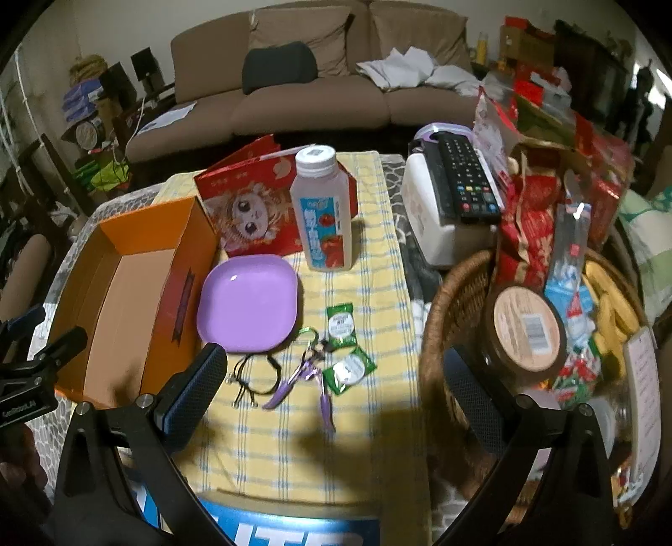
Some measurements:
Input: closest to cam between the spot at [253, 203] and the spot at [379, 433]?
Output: The spot at [379, 433]
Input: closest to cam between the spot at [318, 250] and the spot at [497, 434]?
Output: The spot at [497, 434]
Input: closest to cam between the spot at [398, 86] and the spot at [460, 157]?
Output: The spot at [460, 157]
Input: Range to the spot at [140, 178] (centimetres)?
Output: 91cm
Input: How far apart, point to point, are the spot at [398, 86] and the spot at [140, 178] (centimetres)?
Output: 125cm
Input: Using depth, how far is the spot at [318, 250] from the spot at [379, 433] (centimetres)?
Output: 22cm
